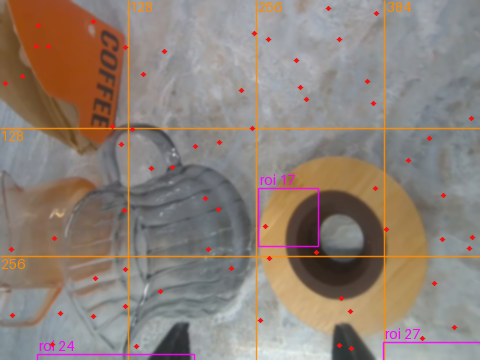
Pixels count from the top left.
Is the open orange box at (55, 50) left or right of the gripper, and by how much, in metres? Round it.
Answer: left by 0.16 m
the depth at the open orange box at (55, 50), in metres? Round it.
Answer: around 0.24 m
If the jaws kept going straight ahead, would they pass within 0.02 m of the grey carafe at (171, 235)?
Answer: no
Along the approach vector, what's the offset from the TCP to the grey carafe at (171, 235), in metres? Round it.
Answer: around 0.08 m
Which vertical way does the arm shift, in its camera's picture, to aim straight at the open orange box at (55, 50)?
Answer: up
